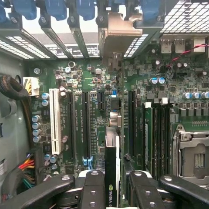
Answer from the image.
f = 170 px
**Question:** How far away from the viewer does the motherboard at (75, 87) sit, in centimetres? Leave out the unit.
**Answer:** 23.1

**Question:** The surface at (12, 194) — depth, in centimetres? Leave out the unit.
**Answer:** 16.9

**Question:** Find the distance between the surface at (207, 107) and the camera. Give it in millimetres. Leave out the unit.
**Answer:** 234

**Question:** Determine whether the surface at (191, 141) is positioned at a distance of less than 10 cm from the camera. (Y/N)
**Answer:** N

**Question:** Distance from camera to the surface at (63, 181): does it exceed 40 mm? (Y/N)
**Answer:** Y

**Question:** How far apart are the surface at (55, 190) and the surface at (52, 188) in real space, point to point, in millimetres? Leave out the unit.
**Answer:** 2

